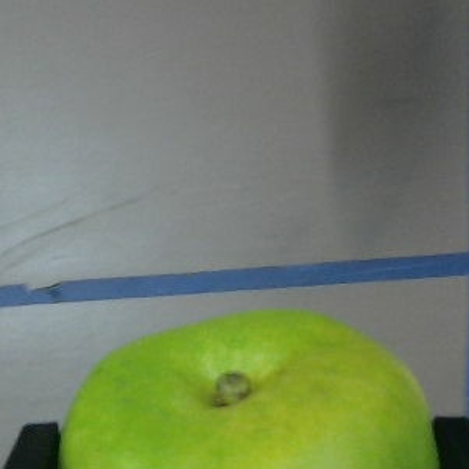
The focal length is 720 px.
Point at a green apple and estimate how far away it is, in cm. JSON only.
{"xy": [260, 433], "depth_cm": 13.6}
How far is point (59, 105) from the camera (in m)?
0.298
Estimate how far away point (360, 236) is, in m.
0.303
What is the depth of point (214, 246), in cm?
31.0
